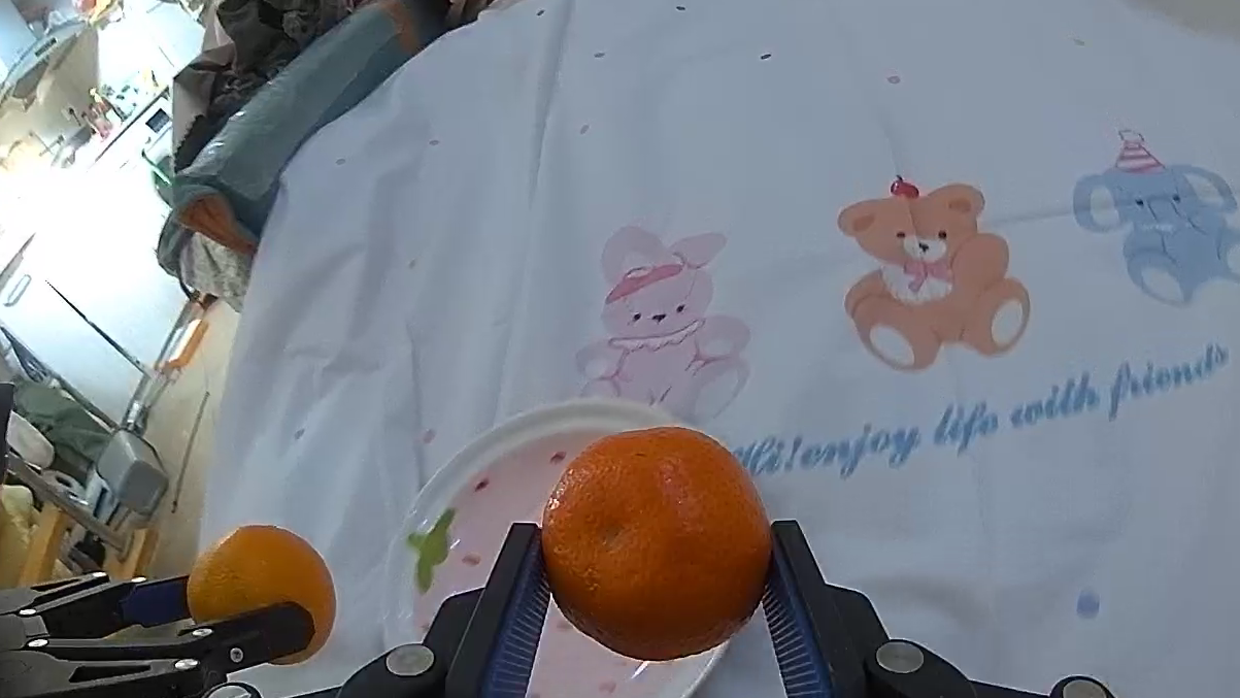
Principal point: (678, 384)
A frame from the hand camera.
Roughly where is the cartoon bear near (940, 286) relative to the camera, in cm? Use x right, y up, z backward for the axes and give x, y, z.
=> 15.7, 5.1, -32.4
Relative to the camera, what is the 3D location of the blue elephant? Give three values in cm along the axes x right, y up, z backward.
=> 30.1, 7.7, -26.5
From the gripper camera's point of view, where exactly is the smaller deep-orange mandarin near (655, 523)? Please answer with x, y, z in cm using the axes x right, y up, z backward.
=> 0.0, -2.3, -10.2
